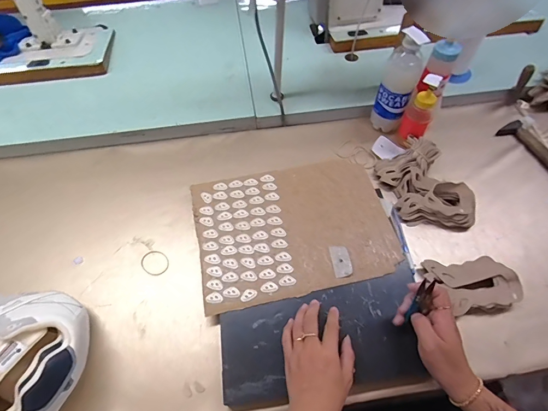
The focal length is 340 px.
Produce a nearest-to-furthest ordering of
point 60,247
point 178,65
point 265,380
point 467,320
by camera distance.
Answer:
point 265,380 < point 467,320 < point 60,247 < point 178,65

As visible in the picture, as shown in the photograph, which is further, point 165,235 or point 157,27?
point 157,27

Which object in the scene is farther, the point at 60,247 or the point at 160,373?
the point at 60,247

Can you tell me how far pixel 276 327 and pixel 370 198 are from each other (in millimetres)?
272

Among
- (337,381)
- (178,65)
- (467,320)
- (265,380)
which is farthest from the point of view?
(178,65)

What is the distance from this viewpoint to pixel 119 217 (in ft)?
2.027

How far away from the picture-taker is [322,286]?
0.515 metres

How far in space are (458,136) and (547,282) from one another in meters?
0.333

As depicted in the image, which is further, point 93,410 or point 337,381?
point 93,410

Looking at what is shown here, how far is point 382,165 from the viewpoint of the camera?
25.81 inches

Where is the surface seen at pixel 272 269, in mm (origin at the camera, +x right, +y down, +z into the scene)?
(-2, 100, 530)

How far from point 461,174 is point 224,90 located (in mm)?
533

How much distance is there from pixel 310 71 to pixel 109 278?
24.72 inches

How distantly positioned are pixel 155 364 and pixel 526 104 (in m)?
0.904

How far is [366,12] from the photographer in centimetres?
81.3

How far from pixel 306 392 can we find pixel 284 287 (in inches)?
5.96

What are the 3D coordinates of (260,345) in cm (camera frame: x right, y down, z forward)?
(-1.9, 19.7, 47.6)

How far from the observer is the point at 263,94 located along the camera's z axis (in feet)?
2.419

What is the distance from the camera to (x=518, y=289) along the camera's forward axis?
0.512 meters

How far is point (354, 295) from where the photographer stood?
509 mm

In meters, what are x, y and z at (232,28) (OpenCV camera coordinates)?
(-0.108, -0.465, 0.886)

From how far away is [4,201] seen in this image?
62.5 cm

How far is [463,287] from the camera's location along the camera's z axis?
0.525 metres
